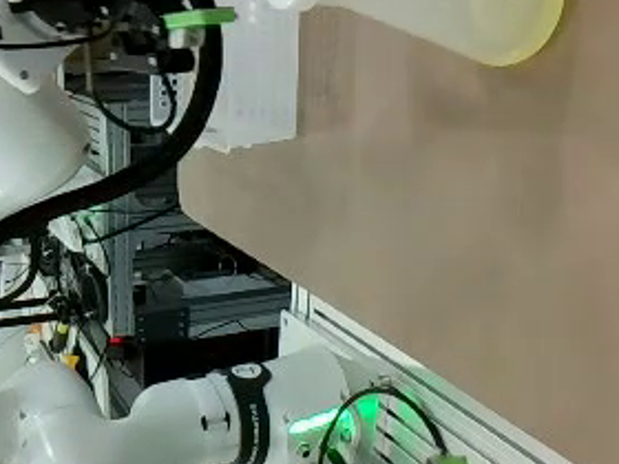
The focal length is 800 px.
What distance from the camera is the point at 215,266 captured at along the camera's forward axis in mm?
2487

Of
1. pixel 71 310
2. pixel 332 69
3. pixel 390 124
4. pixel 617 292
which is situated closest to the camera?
pixel 617 292

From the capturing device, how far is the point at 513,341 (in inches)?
20.31

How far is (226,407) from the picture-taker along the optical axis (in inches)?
34.25

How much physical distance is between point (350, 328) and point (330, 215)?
0.262m

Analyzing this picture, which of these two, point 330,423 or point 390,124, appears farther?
point 330,423

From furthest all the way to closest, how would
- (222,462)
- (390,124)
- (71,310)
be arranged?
(71,310) > (222,462) > (390,124)

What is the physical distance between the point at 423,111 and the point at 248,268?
6.354ft

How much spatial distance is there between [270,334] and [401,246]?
196.2cm

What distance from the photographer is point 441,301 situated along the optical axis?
579mm

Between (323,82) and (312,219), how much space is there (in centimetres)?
12.6

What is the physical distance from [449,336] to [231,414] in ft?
1.222

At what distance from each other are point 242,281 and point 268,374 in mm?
1481

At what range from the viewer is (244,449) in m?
0.880

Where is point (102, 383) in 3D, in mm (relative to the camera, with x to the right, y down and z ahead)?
(-509, 378, 1916)

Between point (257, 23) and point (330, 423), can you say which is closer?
point (257, 23)

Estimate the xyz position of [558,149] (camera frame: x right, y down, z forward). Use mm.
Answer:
(152, -50, 471)

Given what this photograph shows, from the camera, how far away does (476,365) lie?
21.65 inches

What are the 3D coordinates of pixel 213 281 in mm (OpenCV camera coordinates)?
(-286, 149, 2380)

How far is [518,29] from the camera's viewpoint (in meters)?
0.454

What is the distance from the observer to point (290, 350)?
1037mm

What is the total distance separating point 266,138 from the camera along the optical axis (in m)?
0.728

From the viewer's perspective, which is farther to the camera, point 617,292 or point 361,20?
point 361,20
